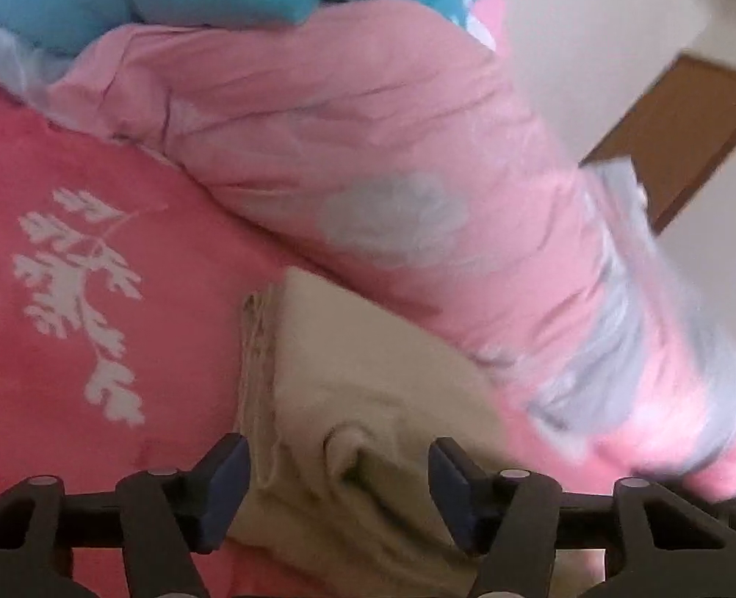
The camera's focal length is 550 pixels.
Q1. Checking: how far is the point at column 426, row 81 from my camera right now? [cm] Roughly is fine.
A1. roughly 39 centimeters

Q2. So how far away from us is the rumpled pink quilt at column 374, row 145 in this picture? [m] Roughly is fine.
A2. roughly 0.40 meters

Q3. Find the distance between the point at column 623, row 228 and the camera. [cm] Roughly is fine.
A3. roughly 80 centimeters

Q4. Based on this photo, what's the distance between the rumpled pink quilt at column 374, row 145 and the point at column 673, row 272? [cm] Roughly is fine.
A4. roughly 70 centimeters

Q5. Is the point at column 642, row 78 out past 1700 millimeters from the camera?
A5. yes

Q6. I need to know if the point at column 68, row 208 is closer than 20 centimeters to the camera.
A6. no

